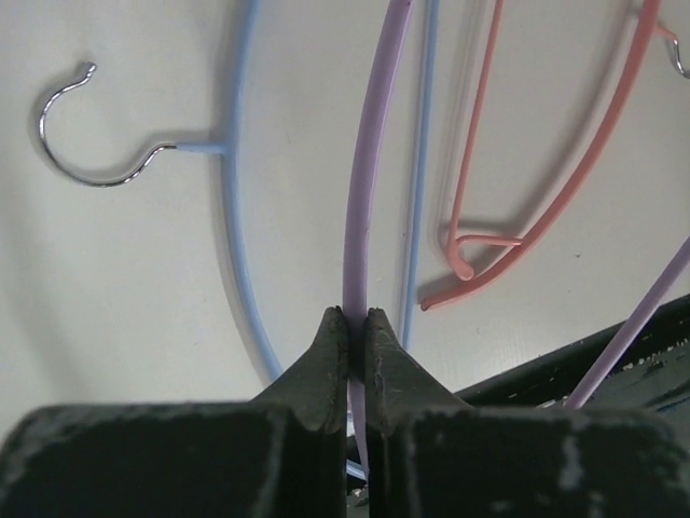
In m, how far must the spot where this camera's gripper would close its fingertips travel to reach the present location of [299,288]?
0.125

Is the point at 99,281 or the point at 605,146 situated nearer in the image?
the point at 99,281

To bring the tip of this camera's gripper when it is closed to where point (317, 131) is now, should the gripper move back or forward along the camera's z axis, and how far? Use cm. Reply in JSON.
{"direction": "forward", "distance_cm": 10.5}

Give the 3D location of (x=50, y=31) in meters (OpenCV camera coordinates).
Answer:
(-0.129, -0.100, 0.208)

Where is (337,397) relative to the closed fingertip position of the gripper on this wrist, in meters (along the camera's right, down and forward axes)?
(-0.006, 0.006, -0.068)

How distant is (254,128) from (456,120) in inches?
4.76

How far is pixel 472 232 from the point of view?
30.0cm

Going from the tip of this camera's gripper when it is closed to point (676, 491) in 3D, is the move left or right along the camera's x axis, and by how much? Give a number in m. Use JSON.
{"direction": "right", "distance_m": 0.017}

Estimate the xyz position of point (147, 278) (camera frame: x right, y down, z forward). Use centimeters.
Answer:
(-10.2, 1.0, 24.3)

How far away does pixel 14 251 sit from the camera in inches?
8.73

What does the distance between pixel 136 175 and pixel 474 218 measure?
199mm

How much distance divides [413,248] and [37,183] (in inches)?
7.84

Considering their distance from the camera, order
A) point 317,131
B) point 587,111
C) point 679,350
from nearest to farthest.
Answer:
point 317,131
point 587,111
point 679,350

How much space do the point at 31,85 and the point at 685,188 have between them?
43.4cm

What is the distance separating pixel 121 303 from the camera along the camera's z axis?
24.2cm

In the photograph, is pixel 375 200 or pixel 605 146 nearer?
pixel 375 200

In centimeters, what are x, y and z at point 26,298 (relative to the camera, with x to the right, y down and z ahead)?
(-15.3, 1.9, 22.8)

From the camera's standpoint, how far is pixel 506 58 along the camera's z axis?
280mm

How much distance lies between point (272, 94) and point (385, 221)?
0.095m

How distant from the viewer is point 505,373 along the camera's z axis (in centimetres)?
33.7

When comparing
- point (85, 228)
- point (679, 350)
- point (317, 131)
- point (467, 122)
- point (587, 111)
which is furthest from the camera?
point (679, 350)

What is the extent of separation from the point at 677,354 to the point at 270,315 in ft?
1.188

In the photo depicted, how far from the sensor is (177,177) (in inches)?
9.33

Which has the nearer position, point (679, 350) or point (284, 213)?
point (284, 213)

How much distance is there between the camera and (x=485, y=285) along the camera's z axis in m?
0.302

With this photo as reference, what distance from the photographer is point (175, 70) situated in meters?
0.226

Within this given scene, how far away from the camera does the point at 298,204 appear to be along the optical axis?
259mm
